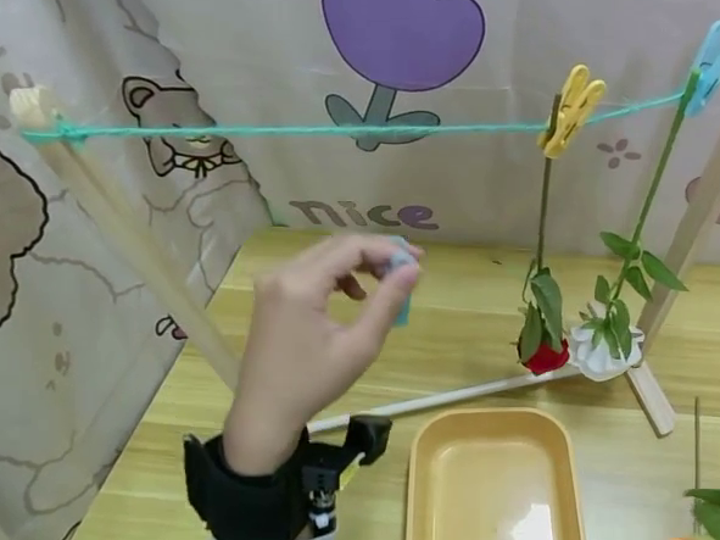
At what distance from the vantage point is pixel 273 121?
679mm

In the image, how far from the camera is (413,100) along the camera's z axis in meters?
0.605

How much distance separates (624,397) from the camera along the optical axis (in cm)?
59.9

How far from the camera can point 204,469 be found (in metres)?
0.312

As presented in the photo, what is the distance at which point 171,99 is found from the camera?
0.691 metres

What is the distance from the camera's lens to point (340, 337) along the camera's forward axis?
0.287 m

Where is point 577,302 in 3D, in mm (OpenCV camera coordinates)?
(331, 53, 817)

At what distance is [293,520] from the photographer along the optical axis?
1.020 feet

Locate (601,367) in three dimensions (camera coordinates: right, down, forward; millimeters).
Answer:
(238, 107, 518)

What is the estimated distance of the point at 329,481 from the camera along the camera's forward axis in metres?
0.310

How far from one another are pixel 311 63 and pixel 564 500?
54.3 centimetres

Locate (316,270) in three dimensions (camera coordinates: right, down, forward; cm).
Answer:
(-1.9, 0.1, 28.3)

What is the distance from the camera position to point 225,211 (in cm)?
84.4
